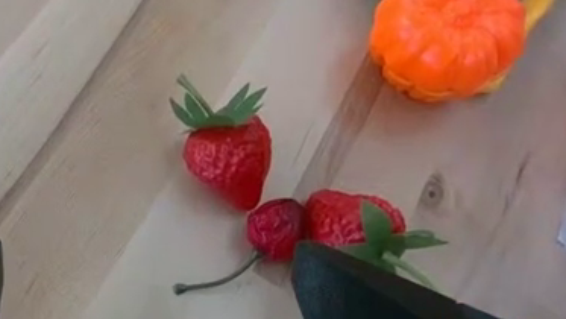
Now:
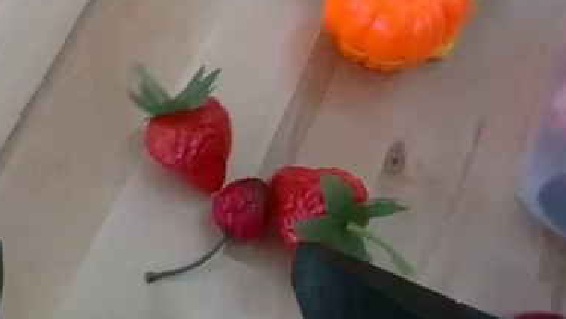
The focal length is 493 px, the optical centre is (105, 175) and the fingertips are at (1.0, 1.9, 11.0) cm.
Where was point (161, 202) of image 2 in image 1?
[195, 216]
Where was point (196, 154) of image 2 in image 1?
[236, 170]
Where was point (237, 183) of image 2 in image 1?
[273, 202]
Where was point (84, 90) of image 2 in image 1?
[127, 97]
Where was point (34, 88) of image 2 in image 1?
[77, 91]
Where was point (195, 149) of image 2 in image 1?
[235, 166]
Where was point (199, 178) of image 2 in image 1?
[236, 195]
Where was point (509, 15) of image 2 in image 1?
[561, 54]
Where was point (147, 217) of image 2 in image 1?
[181, 230]
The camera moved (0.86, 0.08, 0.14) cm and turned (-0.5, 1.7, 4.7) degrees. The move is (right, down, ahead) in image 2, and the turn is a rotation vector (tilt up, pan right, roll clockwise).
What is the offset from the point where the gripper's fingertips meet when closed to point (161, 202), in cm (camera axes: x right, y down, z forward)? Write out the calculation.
In image 1: (195, 216)
Lens distortion: small
Corrected for the turn = (195, 216) rotated by (0.5, -1.7, -4.7) degrees = (183, 205)
Shift in x = 183 - 161 = 22 px
Pixels from centre = 183 - 105 = 78 px
Depth = (focal length × move right - pixels from centre × move ahead) / shift = (493 × 0.86 - 78 × 0.14) / 22 = (423.98 - 10.92) / 22 = 413.06 / 22 = 18.8 cm
Right of the camera = (x - centre x) × depth / focal length = (161 - 105) × 18.8 / 493 = 2.1 cm
Down from the camera = (y - centre y) × depth / focal length = (202 - 175) × 18.8 / 493 = 1.0 cm
Offset = (right, down, depth) - fingertips = (2.1, 1.0, 18.8) - (1.0, 1.9, 11.0) = (1.1, -0.9, 7.8) cm
Is that point where the fingertips would close? no
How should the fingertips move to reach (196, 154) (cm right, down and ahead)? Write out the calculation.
In image 1: (236, 170)
Lens distortion: small
Corrected for the turn = (236, 170) rotated by (0.5, -1.7, -4.7) degrees = (219, 156)
Shift in x = 219 - 196 = 23 px
Pixels from centre = 219 - 105 = 114 px
Depth = (focal length × move right - pixels from centre × move ahead) / shift = (493 × 0.86 - 114 × 0.14) / 23 = (423.98 - 15.96) / 23 = 408.02 / 23 = 17.7 cm
Right of the camera = (x - centre x) × depth / focal length = (196 - 105) × 17.7 / 493 = 3.3 cm
Down from the camera = (y - centre y) × depth / focal length = (154 - 175) × 17.7 / 493 = -0.8 cm
Offset = (right, down, depth) - fingertips = (3.3, -0.8, 17.7) - (1.0, 1.9, 11.0) = (2.3, -2.7, 6.7) cm
Is that point where the fingertips would close? no
